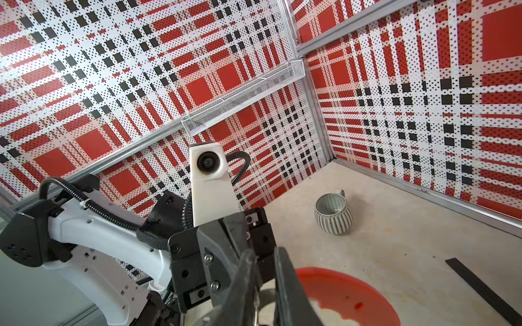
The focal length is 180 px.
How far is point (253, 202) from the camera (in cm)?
81.6
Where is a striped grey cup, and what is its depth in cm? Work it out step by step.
Location: (334, 215)
Opposite edges: (315, 219), (351, 209)
Apparent size = sqrt((351 - 315)^2 + (219 - 209)^2) = 37 px
Physical size: about 9.7 cm
Distance = focal length * physical size / apparent size = 180 * 9.7 / 37 = 47.2 cm
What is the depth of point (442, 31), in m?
0.346
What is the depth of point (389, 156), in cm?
61.2
